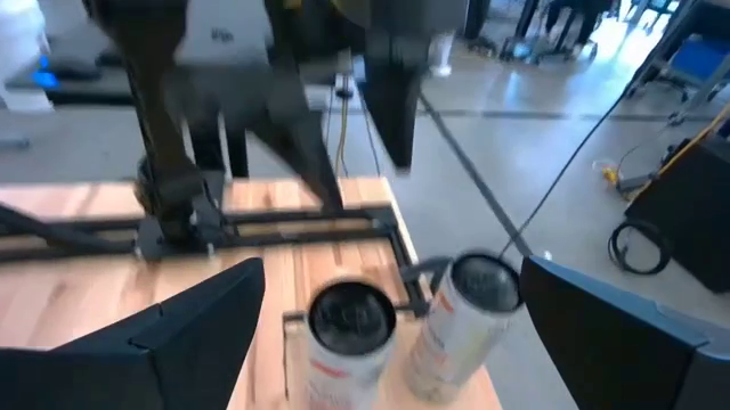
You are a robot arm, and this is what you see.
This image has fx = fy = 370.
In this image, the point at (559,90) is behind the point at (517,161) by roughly 1.07 m.
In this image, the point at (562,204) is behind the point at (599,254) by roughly 0.30 m.
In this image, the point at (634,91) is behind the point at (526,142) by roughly 1.09 m.
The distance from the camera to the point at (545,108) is 3.34 m.
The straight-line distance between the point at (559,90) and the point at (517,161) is 1.62 m.
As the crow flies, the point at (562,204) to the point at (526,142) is 0.72 m.
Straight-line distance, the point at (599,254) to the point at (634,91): 2.94 m.
